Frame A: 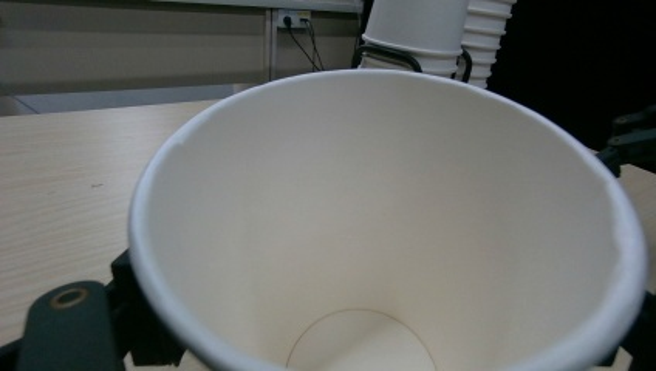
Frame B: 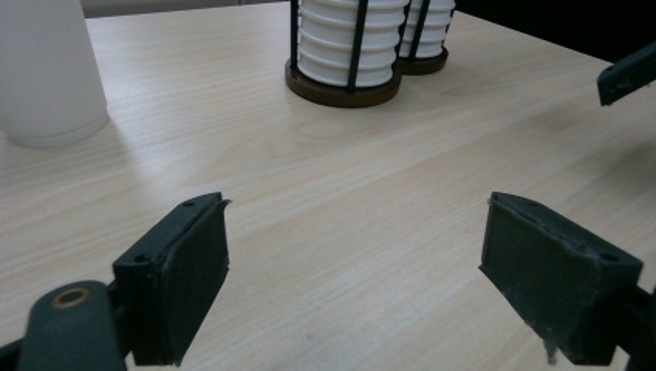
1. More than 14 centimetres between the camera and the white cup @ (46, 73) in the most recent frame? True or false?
true
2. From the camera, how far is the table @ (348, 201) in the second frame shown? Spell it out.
twenty centimetres
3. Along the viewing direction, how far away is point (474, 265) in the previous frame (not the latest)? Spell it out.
twelve centimetres
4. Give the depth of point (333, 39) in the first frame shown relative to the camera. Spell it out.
one hundred eighty-one centimetres
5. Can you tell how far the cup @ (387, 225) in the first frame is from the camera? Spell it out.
fifteen centimetres
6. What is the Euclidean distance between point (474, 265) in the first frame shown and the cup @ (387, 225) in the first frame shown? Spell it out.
four centimetres
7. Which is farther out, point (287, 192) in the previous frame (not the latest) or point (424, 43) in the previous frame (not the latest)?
point (424, 43) in the previous frame (not the latest)
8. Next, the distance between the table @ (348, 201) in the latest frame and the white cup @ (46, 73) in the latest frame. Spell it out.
nineteen centimetres
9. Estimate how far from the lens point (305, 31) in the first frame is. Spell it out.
one hundred seventy-one centimetres
